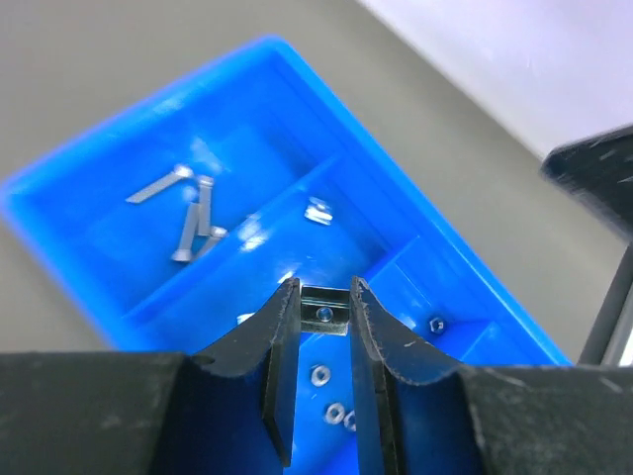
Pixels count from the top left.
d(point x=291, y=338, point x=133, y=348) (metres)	0.120
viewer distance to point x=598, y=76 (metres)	0.377
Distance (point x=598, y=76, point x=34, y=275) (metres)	0.520
